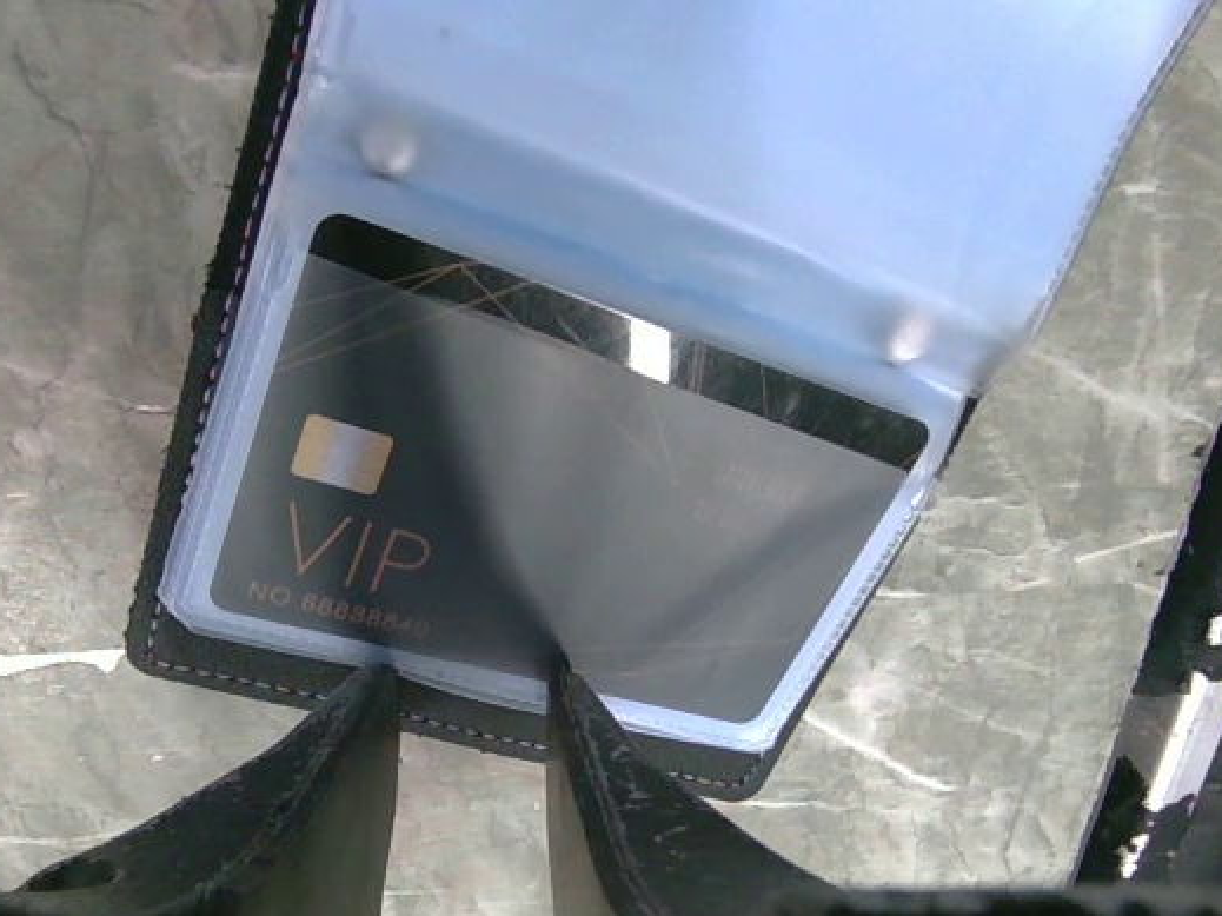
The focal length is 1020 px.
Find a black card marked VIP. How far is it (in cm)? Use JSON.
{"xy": [519, 500], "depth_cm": 13.4}
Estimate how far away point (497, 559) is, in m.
0.138
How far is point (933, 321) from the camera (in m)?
0.129
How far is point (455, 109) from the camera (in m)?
0.112
